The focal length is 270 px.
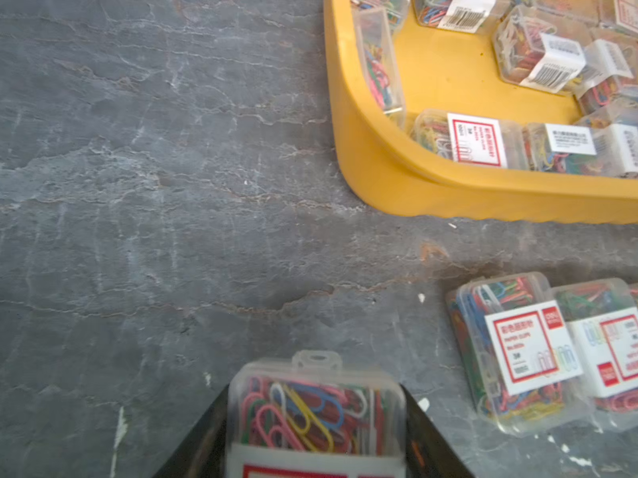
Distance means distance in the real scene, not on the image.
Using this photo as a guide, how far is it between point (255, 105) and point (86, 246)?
0.124m

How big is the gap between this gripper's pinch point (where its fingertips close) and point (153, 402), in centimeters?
8.3

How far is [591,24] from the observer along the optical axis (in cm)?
22.8

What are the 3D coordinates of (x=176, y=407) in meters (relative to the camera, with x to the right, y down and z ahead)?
(-0.067, 0.074, 0.124)

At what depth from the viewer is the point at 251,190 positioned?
6.35 inches

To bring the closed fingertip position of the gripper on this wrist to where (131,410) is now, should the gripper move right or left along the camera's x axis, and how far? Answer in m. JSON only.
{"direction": "left", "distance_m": 0.085}

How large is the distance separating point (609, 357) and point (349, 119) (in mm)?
180

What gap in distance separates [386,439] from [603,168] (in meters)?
0.232

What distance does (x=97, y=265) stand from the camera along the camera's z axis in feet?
0.441

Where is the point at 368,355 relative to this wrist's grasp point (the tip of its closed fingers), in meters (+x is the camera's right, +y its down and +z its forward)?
(0.028, 0.009, 0.052)

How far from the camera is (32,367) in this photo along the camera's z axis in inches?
4.64

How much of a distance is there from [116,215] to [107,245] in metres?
0.016

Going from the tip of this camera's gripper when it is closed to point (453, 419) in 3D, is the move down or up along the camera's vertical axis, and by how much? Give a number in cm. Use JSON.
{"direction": "down", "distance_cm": 4.0}

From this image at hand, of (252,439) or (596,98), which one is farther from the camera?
(596,98)

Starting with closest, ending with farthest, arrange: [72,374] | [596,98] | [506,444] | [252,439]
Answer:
[252,439] < [72,374] < [506,444] < [596,98]

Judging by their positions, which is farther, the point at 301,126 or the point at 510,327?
the point at 301,126

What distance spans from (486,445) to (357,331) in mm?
89

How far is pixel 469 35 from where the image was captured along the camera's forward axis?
0.227 metres

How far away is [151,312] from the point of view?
0.133m

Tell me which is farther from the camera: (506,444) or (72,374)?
(506,444)

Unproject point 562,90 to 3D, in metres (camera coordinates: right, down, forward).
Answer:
(0.198, -0.113, 0.221)

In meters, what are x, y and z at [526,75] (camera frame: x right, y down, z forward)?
(0.159, -0.117, 0.208)

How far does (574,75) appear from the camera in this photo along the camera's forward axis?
0.677 ft

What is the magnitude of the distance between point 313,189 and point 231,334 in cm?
9.2

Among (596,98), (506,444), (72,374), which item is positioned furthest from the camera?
(596,98)

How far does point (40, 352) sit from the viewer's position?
0.120m

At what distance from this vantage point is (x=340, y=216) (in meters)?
0.167
